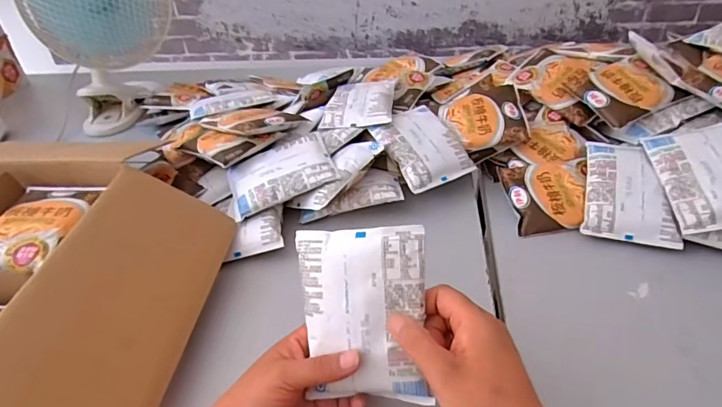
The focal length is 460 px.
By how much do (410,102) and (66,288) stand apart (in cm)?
47.1

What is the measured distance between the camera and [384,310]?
0.332 m

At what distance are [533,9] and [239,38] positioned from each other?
0.727 metres

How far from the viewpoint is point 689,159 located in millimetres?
511

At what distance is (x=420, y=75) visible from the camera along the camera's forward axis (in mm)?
703

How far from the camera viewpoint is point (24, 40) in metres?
0.985

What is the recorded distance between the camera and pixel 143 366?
14.98 inches

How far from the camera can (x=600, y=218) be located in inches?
20.24

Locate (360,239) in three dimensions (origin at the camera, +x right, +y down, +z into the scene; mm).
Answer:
(0, 27, 342)

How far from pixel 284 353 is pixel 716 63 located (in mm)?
625

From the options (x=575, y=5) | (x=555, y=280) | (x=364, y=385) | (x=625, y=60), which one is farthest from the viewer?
(x=575, y=5)

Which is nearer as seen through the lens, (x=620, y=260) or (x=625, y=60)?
(x=620, y=260)

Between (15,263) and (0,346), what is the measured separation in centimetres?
11.1

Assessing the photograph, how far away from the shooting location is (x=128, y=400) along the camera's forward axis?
362mm

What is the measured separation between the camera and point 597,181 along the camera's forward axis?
0.535 metres

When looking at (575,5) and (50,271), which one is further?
(575,5)

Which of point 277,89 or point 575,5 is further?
point 575,5

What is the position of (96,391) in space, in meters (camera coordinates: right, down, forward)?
(-0.202, 0.144, 0.351)

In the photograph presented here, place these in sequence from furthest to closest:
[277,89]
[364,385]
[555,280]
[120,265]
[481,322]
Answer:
[277,89] > [555,280] > [120,265] > [364,385] > [481,322]

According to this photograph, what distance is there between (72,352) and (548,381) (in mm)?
408

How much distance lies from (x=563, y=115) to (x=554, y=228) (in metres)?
0.172

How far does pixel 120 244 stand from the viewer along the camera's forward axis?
42.1 centimetres

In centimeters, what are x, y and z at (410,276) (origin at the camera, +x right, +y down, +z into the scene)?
(3.6, 5.3, 32.9)
